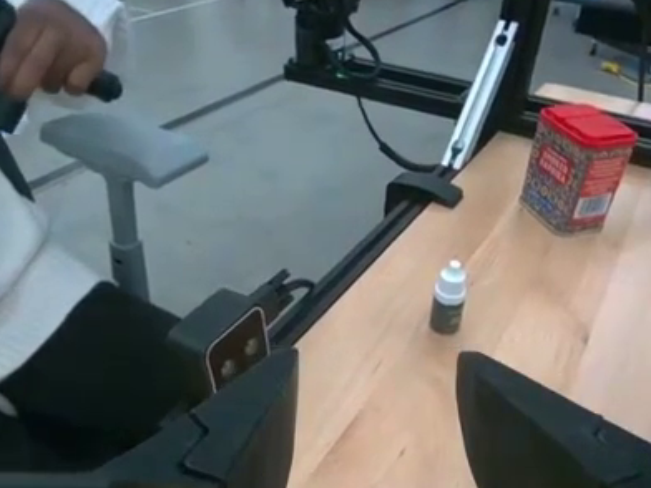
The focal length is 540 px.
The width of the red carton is 3 inches.
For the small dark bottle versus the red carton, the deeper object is the red carton.
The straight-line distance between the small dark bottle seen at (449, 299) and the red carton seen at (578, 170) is 6 inches.
